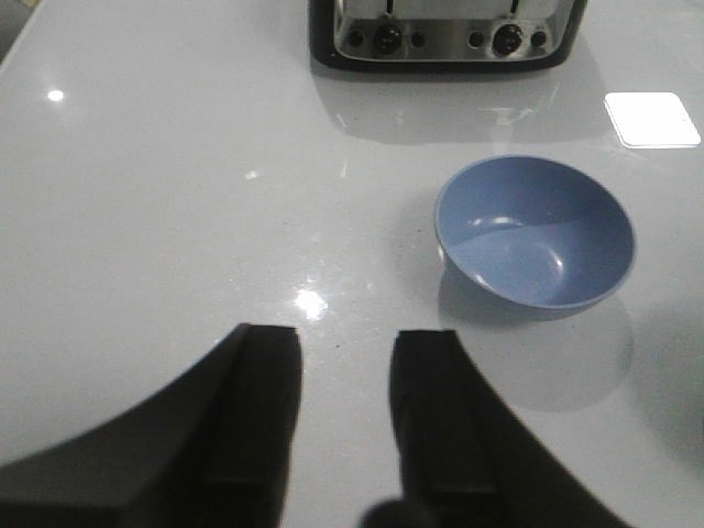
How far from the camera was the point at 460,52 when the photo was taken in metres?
0.53

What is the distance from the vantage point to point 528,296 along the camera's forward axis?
0.40m

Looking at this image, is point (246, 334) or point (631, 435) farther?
point (631, 435)

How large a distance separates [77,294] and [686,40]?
0.67 m

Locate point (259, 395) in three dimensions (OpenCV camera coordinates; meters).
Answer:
(-0.016, 0.027, 0.093)

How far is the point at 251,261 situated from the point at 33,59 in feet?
1.21

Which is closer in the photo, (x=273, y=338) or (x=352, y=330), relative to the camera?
(x=273, y=338)

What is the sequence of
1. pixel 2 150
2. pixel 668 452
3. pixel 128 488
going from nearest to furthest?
pixel 128 488
pixel 668 452
pixel 2 150

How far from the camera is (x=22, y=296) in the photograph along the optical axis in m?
0.40

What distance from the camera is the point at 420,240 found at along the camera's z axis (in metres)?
0.44

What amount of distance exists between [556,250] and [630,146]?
0.16 m

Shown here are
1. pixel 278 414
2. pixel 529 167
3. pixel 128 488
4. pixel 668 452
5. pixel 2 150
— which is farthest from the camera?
pixel 2 150

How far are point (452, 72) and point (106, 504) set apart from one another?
0.55 m

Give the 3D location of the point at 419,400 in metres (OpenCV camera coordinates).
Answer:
(0.011, 0.026, 0.088)

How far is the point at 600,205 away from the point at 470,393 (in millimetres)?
351

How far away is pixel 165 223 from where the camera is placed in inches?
17.50

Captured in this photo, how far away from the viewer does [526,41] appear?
0.53 metres

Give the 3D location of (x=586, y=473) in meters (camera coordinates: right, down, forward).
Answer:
(0.141, 0.141, 0.327)

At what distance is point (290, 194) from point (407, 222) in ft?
0.34

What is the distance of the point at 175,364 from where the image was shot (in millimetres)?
369

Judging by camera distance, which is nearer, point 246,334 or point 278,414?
point 278,414

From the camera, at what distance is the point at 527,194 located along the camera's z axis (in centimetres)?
43.1

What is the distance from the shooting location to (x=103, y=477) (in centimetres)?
6.5
